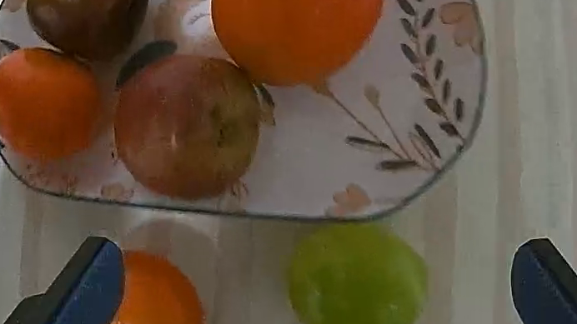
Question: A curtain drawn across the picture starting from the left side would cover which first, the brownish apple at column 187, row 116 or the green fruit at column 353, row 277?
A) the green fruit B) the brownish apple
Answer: B

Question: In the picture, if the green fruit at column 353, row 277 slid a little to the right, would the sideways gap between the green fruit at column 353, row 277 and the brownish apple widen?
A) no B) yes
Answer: B

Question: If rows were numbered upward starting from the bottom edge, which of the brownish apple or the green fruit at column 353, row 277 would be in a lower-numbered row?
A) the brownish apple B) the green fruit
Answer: B

